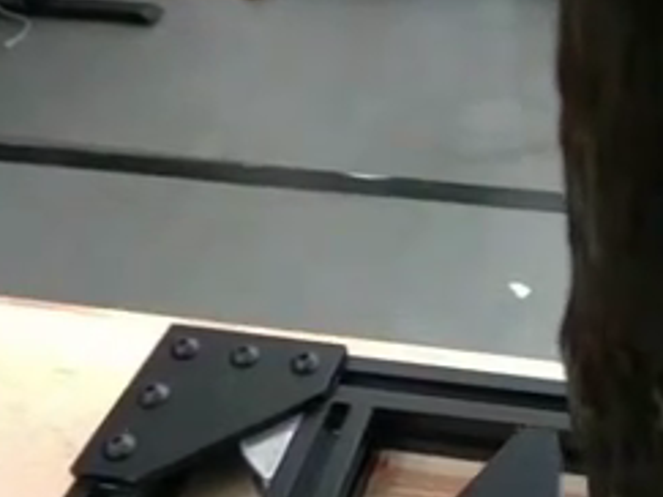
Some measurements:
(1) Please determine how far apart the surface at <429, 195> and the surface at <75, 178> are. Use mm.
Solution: 810 mm.
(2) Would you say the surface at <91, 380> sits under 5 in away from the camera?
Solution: No.
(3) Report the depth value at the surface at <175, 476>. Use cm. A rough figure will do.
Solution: 27 cm.
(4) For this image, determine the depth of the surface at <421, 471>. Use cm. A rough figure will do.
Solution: 26 cm.
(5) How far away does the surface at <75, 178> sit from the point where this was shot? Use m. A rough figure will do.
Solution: 2.15 m.
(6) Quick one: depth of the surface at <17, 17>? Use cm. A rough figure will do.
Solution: 295 cm.
